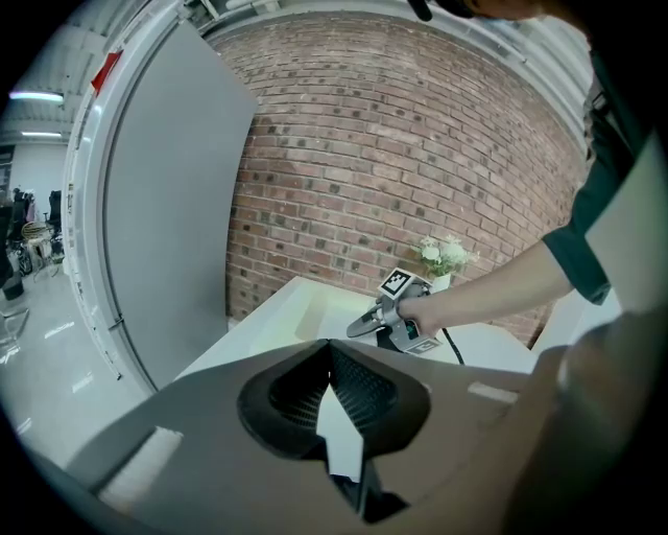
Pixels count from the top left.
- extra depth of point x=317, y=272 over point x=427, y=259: 19.0 centimeters
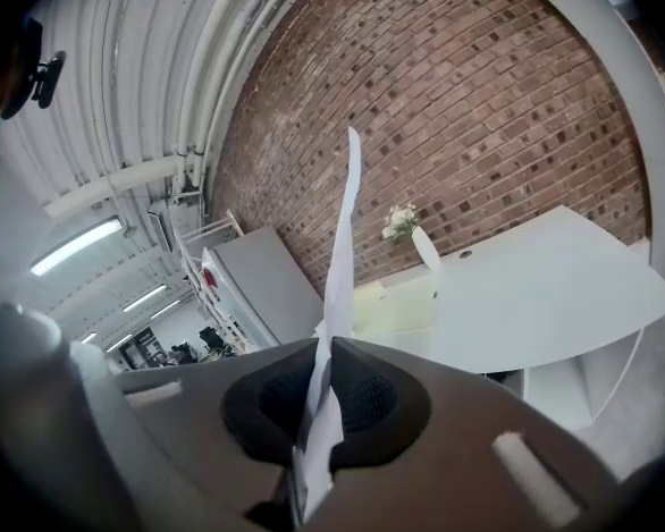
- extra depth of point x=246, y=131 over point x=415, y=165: 44.1 centimeters
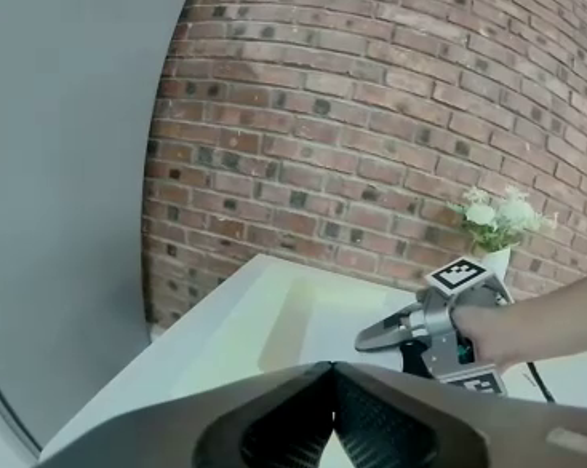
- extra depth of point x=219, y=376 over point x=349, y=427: 18.7 centimeters
